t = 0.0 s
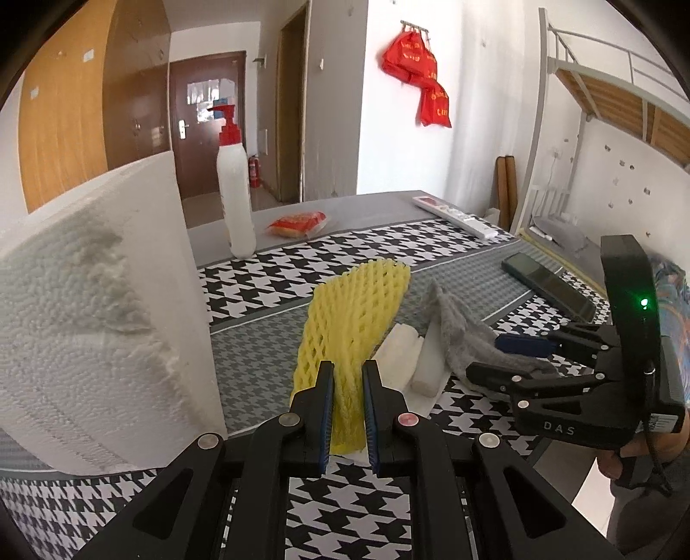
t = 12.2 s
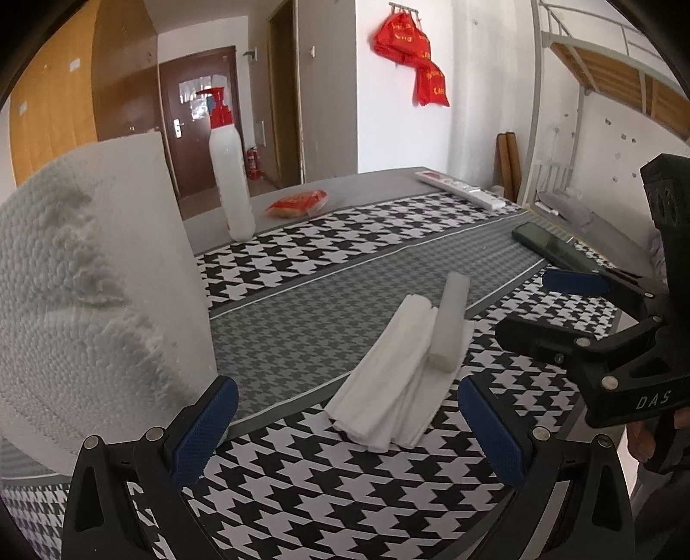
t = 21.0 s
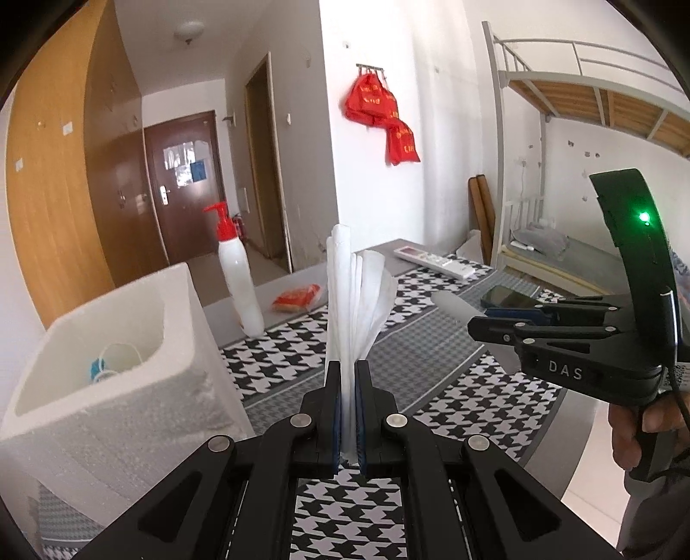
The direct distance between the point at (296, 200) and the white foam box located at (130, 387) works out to 189.1 cm.
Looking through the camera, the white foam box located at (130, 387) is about 8.1 cm away.
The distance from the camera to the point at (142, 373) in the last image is 8.9 cm.
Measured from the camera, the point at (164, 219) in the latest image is 282.7 cm away.
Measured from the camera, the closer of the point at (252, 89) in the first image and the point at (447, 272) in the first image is the point at (447, 272) in the first image.
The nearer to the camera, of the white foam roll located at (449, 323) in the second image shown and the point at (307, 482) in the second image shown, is the point at (307, 482) in the second image shown.
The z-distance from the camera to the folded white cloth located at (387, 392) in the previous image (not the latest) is 14.5 cm.
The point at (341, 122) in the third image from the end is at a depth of 127.2 cm.
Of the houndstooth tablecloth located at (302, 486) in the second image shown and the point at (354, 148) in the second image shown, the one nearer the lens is the houndstooth tablecloth located at (302, 486) in the second image shown.
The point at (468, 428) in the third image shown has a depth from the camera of 21.7 cm.
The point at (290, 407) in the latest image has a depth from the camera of 26.4 cm.
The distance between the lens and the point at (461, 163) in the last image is 183.0 cm.
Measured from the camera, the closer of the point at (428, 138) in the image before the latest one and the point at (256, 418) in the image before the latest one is the point at (256, 418) in the image before the latest one.
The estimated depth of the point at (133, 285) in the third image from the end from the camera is 6.6 cm.
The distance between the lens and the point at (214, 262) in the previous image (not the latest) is 27.8 cm.
